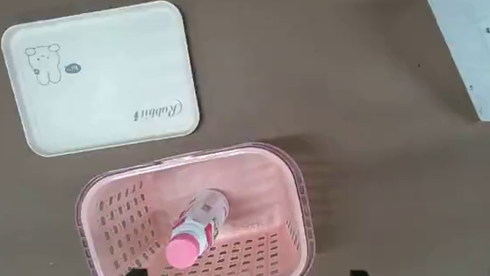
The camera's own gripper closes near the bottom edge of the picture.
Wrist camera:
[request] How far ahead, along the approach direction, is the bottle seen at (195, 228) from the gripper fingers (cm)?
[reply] 27.0
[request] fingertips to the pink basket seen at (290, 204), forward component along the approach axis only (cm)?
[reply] 29.4
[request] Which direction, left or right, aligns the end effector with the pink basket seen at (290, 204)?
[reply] right
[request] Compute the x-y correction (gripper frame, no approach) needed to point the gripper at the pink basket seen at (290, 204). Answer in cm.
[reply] right: 3.1; down: 3.9
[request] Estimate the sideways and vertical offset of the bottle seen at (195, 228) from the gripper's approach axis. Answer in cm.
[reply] left: 9.0; down: 6.6
